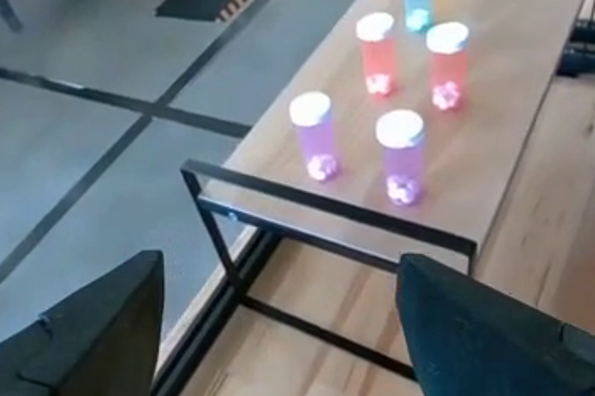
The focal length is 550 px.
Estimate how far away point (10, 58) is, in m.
3.084
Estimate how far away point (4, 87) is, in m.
2.860
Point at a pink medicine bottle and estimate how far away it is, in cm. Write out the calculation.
Location: (447, 36)
Opposite edges: (447, 22), (447, 109)
Span in pixels = 109 − 22 = 87 px
Actual span ≈ 6.3 cm
Distance = focal length × actual span / span in pixels = 550 × 6.3 / 87 = 39.8 cm
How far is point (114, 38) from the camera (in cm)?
294.2
